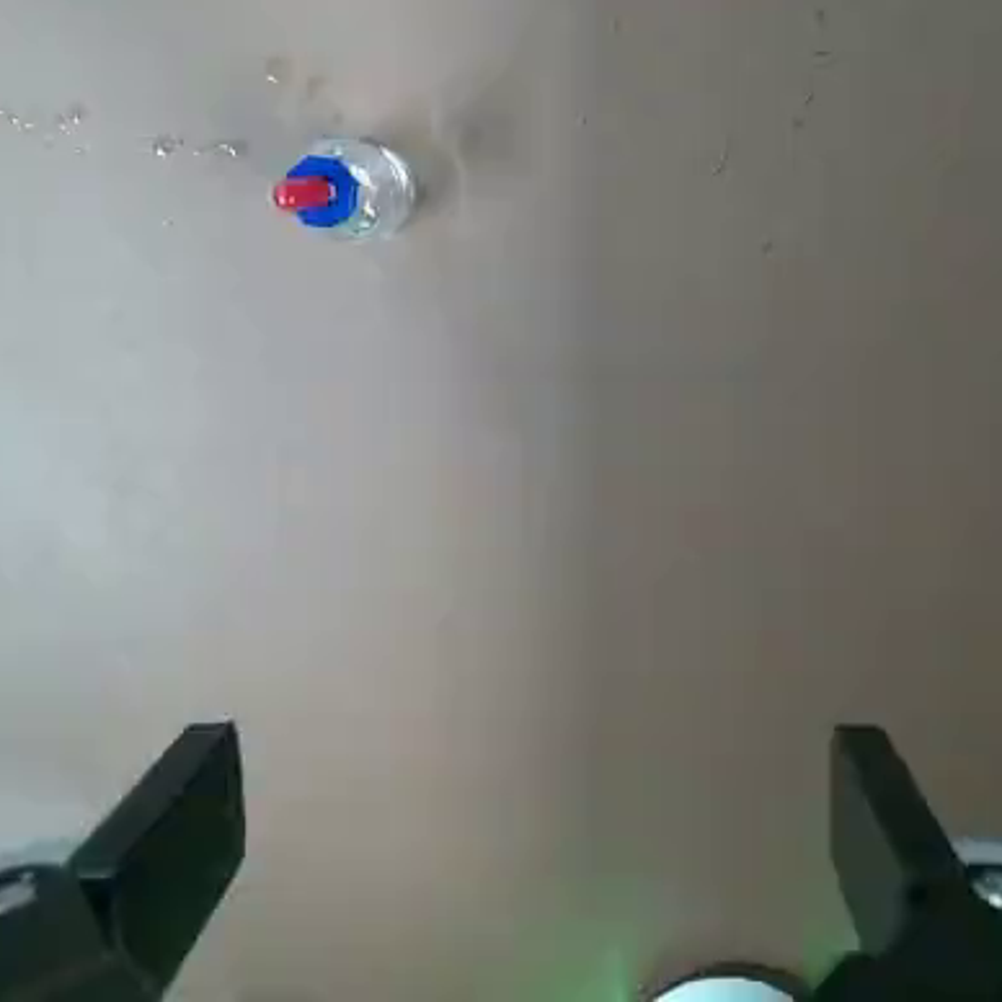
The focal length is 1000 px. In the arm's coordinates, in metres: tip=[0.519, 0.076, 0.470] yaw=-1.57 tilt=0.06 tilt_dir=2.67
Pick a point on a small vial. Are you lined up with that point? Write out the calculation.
Small vial: pixel (347, 189)
Spot straight below the gripper: (608, 349)
Error right in the picture ≈ -0.126 m
Error up in the picture ≈ 0.095 m
Picture right, in the arm's axes = (cos(yaw), sin(yaw)) = (cos(-1.57), sin(-1.57)) = (0.001, -1.000)
Picture up, in the arm's axes = (-sin(yaw), cos(yaw)) = (1.000, 0.001)
Move = error right × picture right + error up × picture up = -0.126 × (0.001, -1.000) + 0.095 × (1.000, 0.001) = (0.095, 0.126) m
New position = tip + move = (0.519, 0.076) + (0.095, 0.126) = (0.614, 0.202) m
Length of the move = √(0.095² + 0.126²) = 0.158 m
Lined up (within 0.02 m)? 0.158 ≥ 0.02, so no
